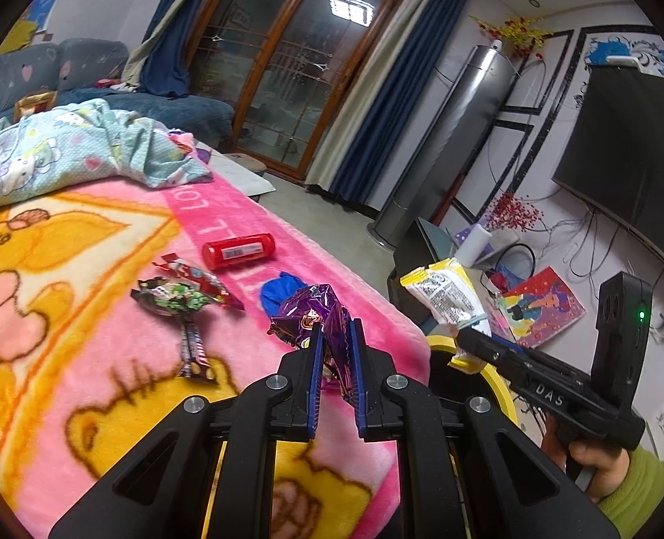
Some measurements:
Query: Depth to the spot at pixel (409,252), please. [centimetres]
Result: It's 137.2 cm away.
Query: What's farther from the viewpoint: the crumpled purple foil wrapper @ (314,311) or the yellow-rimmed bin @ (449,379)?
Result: Looks like the yellow-rimmed bin.
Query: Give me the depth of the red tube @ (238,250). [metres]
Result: Roughly 0.298 m from the viewpoint.
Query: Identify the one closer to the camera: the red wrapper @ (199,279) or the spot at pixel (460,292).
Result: The closer one is the spot at pixel (460,292).
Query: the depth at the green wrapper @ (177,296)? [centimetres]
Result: Close to 21.4 cm.
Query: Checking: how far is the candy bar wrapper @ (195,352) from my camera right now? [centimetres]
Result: About 18.7 cm.
